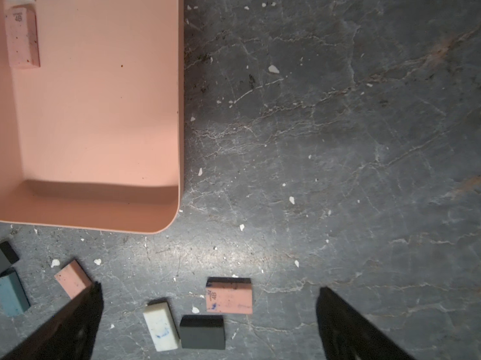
What does the pink eraser at (21, 30) measure across in centimetres? A rough figure will do. Say it as you would aloud. -> three centimetres
What's the depth to the white eraser at (157, 314) in centimetres? A rough figure will do. Say it as you would aloud. -> twenty-two centimetres
What's the depth to the salmon-pink storage box at (75, 135) in centimetres? A rough figure will do. Say it as you would aloud. -> twenty-one centimetres
